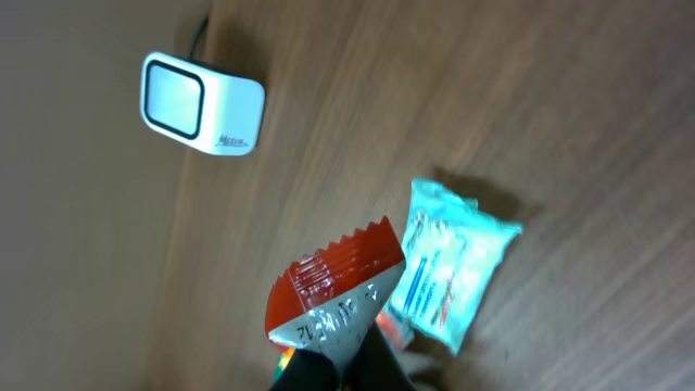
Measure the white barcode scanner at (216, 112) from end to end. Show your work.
True span ≈ 14.0 cm
Endpoints: (142, 90), (259, 125)
Apparent span = √((259 - 142)² + (125 - 90)²) = 122 px
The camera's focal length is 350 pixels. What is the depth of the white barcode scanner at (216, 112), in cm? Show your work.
Depth = focal length × true span / apparent span = 350 × 14.0 / 122 = 40.2 cm
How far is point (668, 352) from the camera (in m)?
0.21
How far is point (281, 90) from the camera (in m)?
0.39
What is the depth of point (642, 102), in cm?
19.9
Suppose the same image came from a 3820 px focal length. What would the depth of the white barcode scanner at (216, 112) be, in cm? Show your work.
Depth = focal length × true span / apparent span = 3820 × 14.0 / 122 = 438.4 cm
